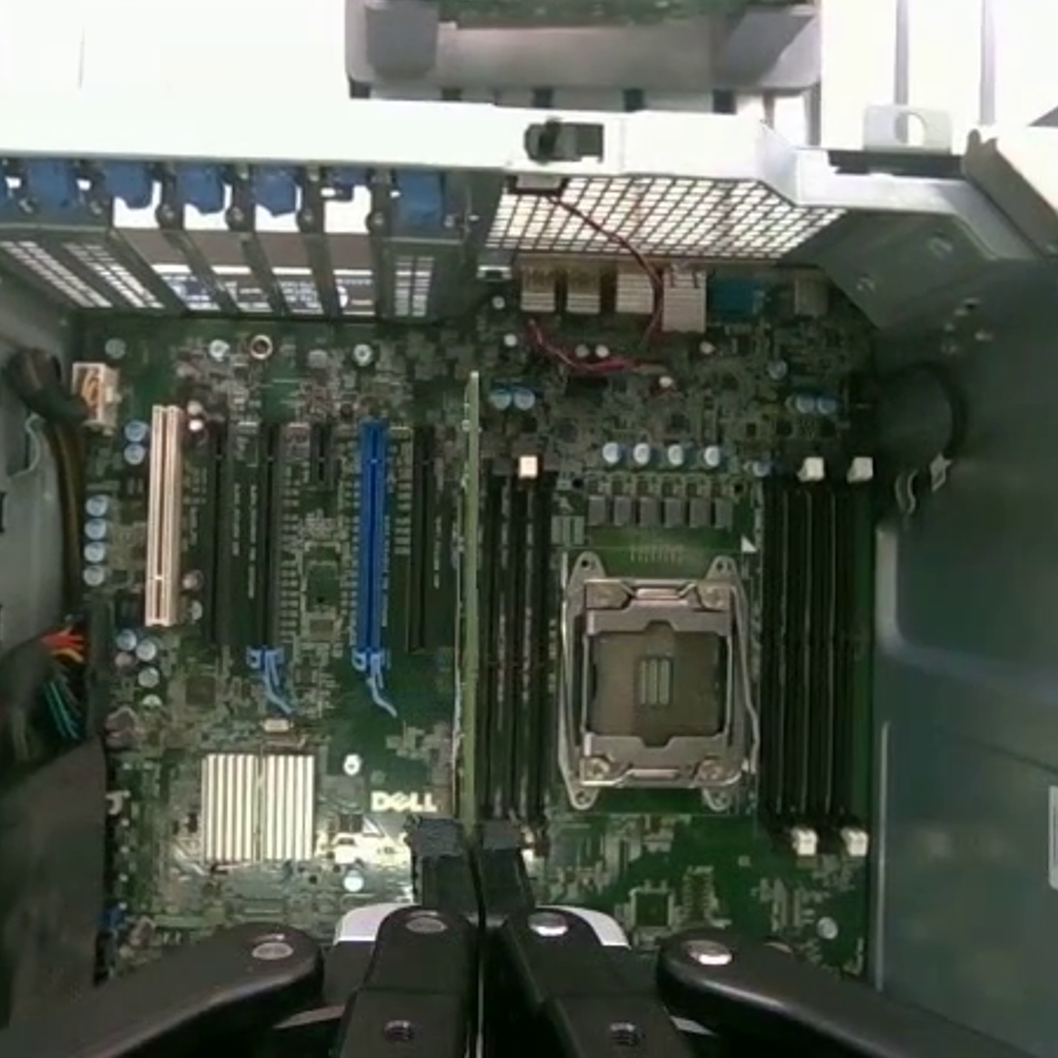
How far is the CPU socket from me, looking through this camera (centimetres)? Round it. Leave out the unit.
38
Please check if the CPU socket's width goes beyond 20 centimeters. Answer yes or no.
No
